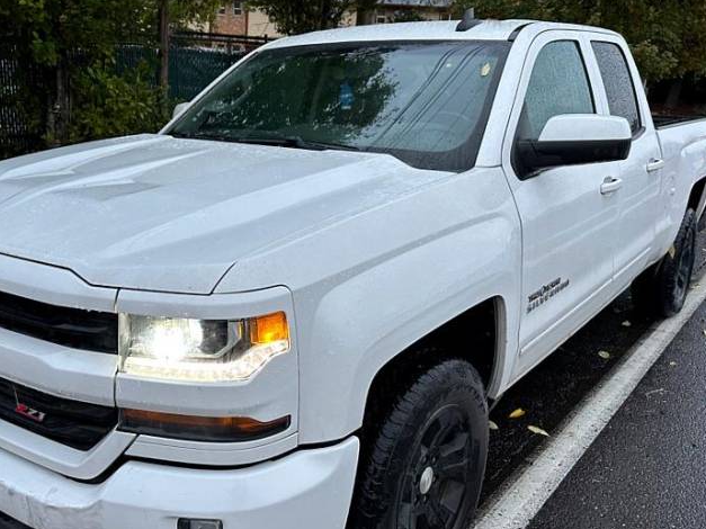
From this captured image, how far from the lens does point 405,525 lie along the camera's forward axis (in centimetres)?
227

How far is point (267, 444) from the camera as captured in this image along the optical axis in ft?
5.80

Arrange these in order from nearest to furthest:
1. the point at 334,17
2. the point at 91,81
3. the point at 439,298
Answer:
the point at 439,298 → the point at 91,81 → the point at 334,17

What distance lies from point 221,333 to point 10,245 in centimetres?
64

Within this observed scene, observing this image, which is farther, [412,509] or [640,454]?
[640,454]

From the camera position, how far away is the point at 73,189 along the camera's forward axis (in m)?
2.33

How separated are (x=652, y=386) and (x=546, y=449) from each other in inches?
46.2

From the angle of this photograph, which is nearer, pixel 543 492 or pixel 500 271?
pixel 500 271

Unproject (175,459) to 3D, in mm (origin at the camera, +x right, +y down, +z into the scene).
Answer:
(-424, 466, 1741)

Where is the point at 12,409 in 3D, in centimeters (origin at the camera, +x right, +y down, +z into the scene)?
(-92, 39, 195)

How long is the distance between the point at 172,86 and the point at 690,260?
5.80m

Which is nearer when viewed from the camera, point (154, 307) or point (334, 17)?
point (154, 307)

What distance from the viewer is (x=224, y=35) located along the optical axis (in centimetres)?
992

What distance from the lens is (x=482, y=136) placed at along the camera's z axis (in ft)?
9.08

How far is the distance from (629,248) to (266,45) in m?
2.23

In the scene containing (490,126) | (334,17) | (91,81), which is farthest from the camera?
(334,17)

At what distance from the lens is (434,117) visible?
2.94 metres

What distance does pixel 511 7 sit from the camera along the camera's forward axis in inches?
502

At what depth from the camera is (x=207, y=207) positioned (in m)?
2.11

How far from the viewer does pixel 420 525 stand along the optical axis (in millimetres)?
2412

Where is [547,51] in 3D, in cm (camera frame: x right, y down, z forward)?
(86, -95, 337)

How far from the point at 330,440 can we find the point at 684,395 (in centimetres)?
310

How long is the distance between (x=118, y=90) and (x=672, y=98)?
2803cm
